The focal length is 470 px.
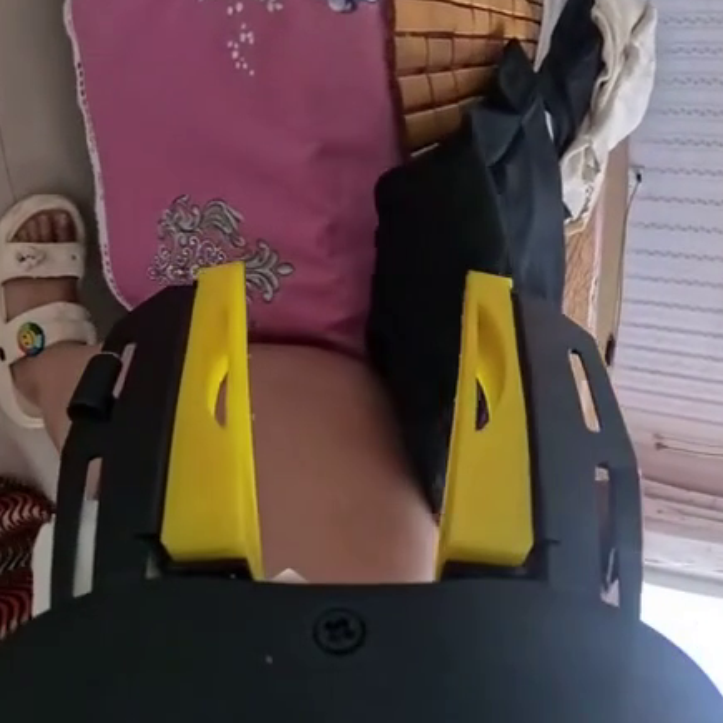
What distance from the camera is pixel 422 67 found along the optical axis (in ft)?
0.863

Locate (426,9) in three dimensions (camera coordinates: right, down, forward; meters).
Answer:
(0.044, -0.225, 0.245)

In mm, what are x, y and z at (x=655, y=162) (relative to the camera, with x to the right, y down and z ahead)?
(1305, -812, 1683)

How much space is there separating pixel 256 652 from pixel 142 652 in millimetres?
15

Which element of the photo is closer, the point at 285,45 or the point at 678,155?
the point at 285,45

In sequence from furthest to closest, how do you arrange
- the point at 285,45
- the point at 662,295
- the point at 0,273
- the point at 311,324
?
the point at 662,295 > the point at 0,273 > the point at 311,324 > the point at 285,45

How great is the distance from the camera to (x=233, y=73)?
256 millimetres

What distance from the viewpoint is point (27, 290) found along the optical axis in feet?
1.619

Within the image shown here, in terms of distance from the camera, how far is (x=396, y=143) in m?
0.265

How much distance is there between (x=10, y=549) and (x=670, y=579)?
3.044m

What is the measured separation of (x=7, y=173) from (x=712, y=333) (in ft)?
8.696

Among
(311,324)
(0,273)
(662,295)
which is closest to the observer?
(311,324)

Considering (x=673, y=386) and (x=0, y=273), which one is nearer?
(x=0, y=273)

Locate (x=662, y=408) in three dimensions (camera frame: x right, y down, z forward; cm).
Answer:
(165.9, 32.4, 231.9)

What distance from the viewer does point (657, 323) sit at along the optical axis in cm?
208.0

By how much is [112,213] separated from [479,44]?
0.380 meters

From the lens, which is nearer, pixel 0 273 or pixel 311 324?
pixel 311 324

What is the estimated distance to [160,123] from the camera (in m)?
0.320

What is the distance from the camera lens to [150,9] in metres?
0.265

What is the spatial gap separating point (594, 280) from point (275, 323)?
104.2 cm

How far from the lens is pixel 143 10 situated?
10.64 inches

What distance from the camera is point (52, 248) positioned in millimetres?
503

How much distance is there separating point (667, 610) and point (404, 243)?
301.5cm
